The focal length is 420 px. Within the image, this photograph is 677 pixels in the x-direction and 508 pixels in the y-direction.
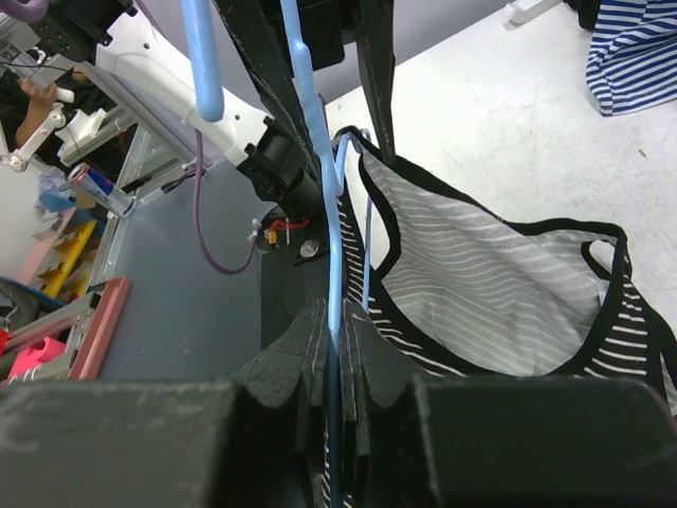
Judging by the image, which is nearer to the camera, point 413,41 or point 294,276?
point 294,276

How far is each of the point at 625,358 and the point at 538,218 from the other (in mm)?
180

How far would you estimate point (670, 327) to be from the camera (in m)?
0.315

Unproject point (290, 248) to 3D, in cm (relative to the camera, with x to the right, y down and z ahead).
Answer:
(-6.7, -0.6, 60.8)

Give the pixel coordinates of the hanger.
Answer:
(335, 264)

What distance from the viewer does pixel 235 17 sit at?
195mm

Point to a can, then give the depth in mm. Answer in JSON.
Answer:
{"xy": [84, 178], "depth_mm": 861}

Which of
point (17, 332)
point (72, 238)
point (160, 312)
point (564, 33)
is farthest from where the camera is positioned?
point (72, 238)

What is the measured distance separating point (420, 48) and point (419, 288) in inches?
22.14

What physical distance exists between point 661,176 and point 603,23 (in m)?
0.202

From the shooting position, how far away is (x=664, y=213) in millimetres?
385

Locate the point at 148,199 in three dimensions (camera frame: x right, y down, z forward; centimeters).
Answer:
(-42.9, -12.1, 94.7)

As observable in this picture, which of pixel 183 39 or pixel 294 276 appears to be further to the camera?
pixel 183 39

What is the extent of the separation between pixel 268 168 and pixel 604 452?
1.675ft

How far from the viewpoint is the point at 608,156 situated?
0.444 meters

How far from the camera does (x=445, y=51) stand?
2.280 feet

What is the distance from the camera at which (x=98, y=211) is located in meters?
2.429

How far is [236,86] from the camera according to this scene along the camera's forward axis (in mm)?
773

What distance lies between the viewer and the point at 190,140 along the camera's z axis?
0.861 m
